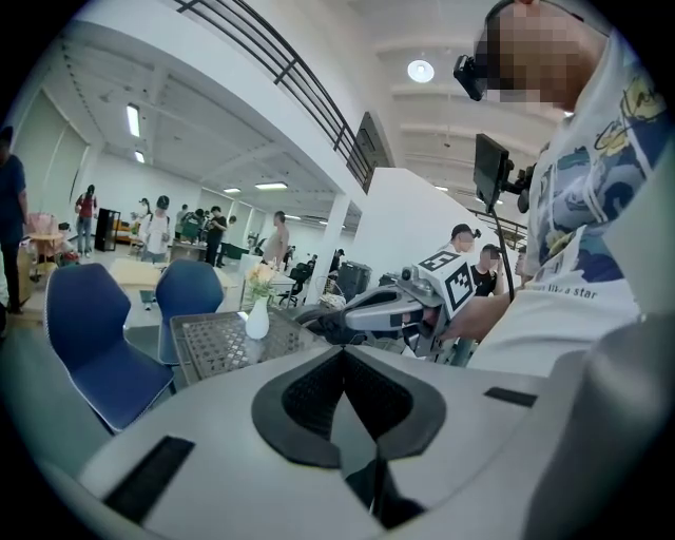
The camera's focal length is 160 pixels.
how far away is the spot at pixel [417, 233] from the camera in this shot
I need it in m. Roughly 3.22 metres.
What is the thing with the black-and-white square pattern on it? It is a grey hand-held gripper device with a printed square marker attached.
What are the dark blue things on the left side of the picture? They are two chairs.
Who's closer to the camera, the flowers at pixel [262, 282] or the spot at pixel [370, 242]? It's the flowers at pixel [262, 282].
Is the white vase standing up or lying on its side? Standing upright
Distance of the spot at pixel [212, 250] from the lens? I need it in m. Somewhere near 3.31 metres.
